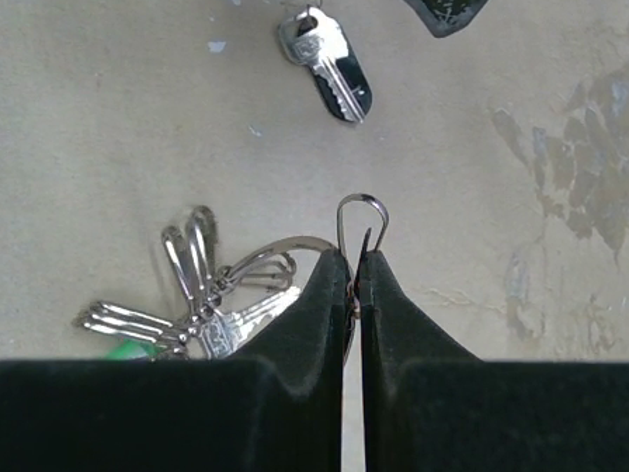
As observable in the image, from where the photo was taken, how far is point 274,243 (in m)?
0.231

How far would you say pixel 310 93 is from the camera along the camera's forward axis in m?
0.236

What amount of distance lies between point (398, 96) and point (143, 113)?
113mm

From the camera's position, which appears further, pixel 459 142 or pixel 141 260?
pixel 459 142

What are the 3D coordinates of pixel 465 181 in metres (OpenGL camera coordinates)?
(0.074, 0.027, -0.267)

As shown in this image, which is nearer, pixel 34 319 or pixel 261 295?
pixel 34 319

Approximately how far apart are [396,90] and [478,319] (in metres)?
0.118

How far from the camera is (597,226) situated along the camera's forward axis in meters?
0.301

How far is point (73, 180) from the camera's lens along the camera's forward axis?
20.3 centimetres

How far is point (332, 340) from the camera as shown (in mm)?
88

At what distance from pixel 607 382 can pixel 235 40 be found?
8.53 inches

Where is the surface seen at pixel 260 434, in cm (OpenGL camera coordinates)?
(-0.4, -1.3, -3.8)

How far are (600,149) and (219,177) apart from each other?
0.218 m

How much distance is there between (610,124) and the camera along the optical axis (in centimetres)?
30.6

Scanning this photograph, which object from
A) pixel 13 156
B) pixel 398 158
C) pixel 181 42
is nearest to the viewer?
pixel 13 156

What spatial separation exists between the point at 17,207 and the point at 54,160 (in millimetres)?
20

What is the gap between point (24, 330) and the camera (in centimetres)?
19.8

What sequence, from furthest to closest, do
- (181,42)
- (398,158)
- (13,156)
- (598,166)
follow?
(598,166) → (398,158) → (181,42) → (13,156)

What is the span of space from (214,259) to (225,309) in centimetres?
2.1

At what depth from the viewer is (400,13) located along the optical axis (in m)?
0.253

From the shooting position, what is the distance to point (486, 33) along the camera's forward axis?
271 mm

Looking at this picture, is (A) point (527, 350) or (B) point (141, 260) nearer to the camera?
(B) point (141, 260)

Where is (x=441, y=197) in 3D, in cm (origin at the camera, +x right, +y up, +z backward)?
(6.1, 1.9, -26.2)
